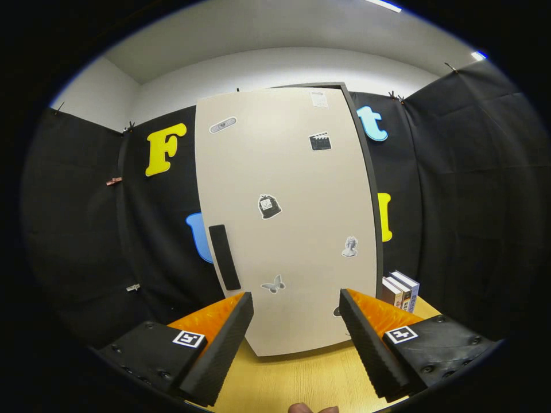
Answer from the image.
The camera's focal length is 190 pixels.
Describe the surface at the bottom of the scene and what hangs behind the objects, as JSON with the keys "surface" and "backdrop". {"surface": "light yellowish wood-look surface", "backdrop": "black fabric"}
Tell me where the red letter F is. The letter F is yellow rather than red, and it is at the upper left, on the black fabric.
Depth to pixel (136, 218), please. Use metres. 0.766 meters
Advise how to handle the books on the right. Grip one book firmly by its spine and draw it out slowly so the others beside it don't topple.
